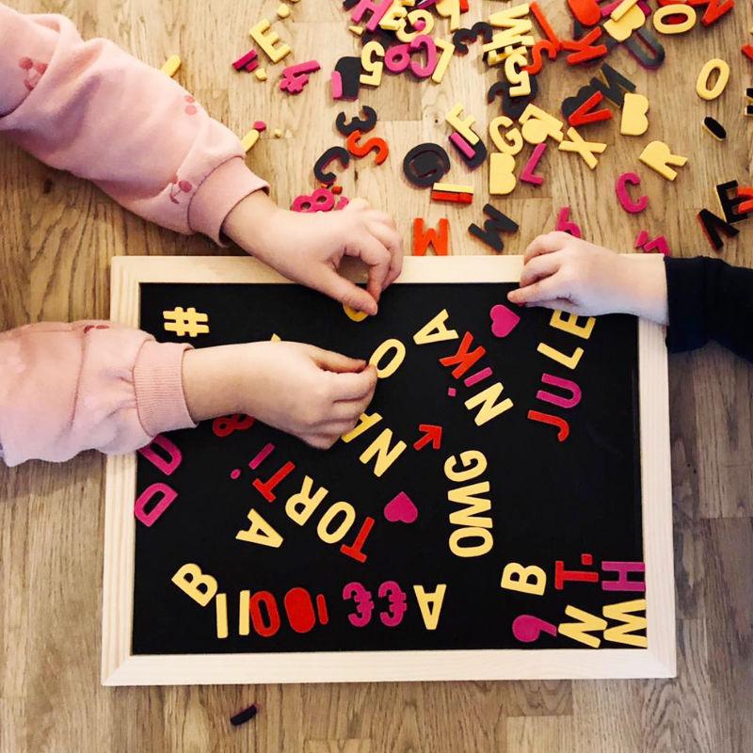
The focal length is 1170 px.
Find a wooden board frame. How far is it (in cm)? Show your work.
Position in the image: (389, 661)
Opposite edges: (106, 520), (671, 543)
Apparent size = sqrt((671 - 106)^2 + (543 - 520)^2) = 565 px
True size ≈ 42.3 cm
Depth = focal length * true size / apparent size = 1170 * 42.3 / 565 = 87.6 cm
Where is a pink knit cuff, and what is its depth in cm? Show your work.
Position in the image: (161, 388)
Opposite edges: (158, 343), (164, 430)
Apparent size = sqrt((164 - 158)^2 + (430 - 343)^2) = 87 px
True size ≈ 6.4 cm
Depth = focal length * true size / apparent size = 1170 * 6.4 / 87 = 86.1 cm
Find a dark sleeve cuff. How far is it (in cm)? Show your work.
Position in the image: (686, 302)
Opposite edges: (685, 349), (687, 259)
Apparent size = sqrt((687 - 685)^2 + (349 - 259)^2) = 90 px
True size ≈ 6.7 cm
Depth = focal length * true size / apparent size = 1170 * 6.7 / 90 = 87.1 cm
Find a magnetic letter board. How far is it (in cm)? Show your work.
Position in the image: (404, 496)
Opposite edges: (107, 510), (667, 477)
Apparent size = sqrt((667 - 107)^2 + (510 - 477)^2) = 561 px
True size ≈ 42.2 cm
Depth = focal length * true size / apparent size = 1170 * 42.2 / 561 = 88.0 cm
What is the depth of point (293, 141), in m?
0.898
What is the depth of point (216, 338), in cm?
87.9
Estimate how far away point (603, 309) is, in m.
0.874
